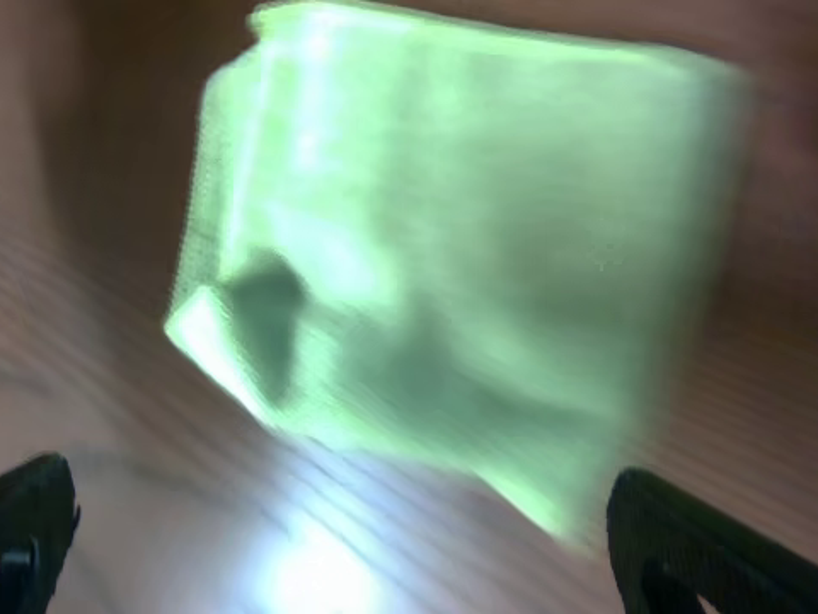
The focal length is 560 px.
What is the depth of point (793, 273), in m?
0.17
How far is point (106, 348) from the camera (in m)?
0.24
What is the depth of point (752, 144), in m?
0.17
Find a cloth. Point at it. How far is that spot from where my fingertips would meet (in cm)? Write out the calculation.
Where the fingertips would meet: pixel (336, 507), depth ~ 9.5 cm
Cloth: pixel (457, 214), depth ~ 17.6 cm
Ahead = object depth - fingertip depth = 17.6 - 9.5 = 8.1 cm
Right of the fingertips ~ 3.8 cm
Down from the fingertips ~ -6.4 cm
Total distance = sqrt(ahead**2 + right**2 + down**2) = sqrt(8.1**2 + 3.8**2 + (-6.4)**2) = 11.0 cm
